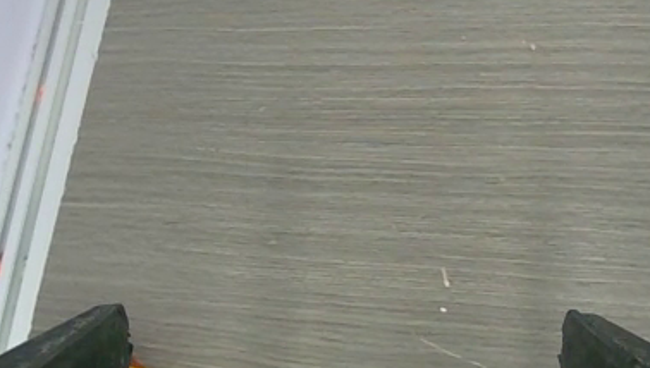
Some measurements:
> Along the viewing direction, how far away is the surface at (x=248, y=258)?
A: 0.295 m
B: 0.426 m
B
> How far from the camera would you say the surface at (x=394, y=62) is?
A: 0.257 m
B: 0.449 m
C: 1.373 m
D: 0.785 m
B
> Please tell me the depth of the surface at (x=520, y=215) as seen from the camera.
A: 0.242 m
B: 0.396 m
B
